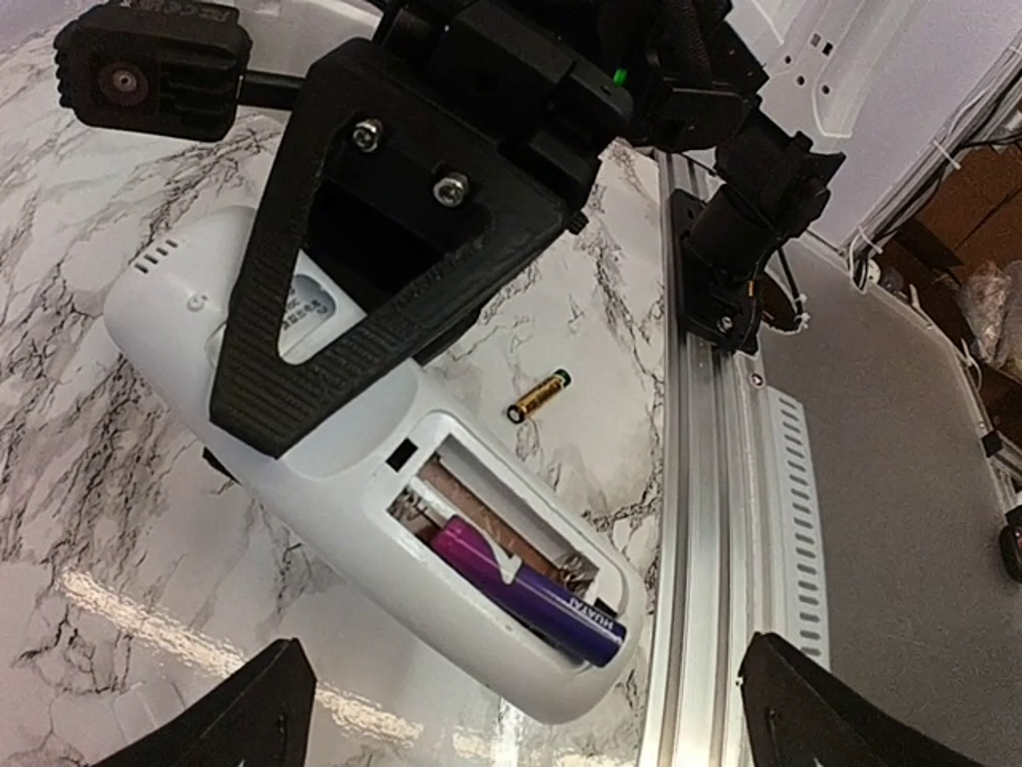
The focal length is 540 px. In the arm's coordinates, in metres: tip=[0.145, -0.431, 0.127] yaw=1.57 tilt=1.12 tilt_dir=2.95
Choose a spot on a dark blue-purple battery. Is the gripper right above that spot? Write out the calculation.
Dark blue-purple battery: pixel (522, 593)
Where the gripper would land: (511, 680)
Error right in the image ≈ -0.001 m
Error up in the image ≈ 0.016 m
Image right, in the arm's axes = (cos(yaw), sin(yaw)) = (cos(1.57), sin(1.57)) = (0.001, 1.000)
Image up, in the arm's axes = (-sin(yaw), cos(yaw)) = (-1.000, 0.001)
Move = error right × image right + error up × image up = -0.001 × (0.001, 1.000) + 0.016 × (-1.000, 0.001) = (-0.016, -0.001) m
Goal = tip + move = (0.145, -0.431) + (-0.016, -0.001) = (0.129, -0.432) m
Distance to move = √((-0.016)² + (-0.001)²) = 0.016 m
Lined up (within 0.02 m)? 0.016 < 0.02, so yes
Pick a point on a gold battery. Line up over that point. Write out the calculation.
Gold battery: pixel (540, 395)
Where the gripper would land: (511, 680)
Error right in the image ≈ 0.049 m
Error up in the image ≈ 0.154 m
Image right, in the arm's axes = (cos(yaw), sin(yaw)) = (cos(1.57), sin(1.57)) = (0.001, 1.000)
Image up, in the arm's axes = (-sin(yaw), cos(yaw)) = (-1.000, 0.001)
Move = error right × image right + error up × image up = 0.049 × (0.001, 1.000) + 0.154 × (-1.000, 0.001) = (-0.154, 0.049) m
Goal = tip + move = (0.145, -0.431) + (-0.154, 0.049) = (-0.009, -0.382) m
Distance to move = √((-0.154)² + 0.049²) = 0.162 m
Lined up before moving (within 0.02 m)? 0.162 ≥ 0.02, so no
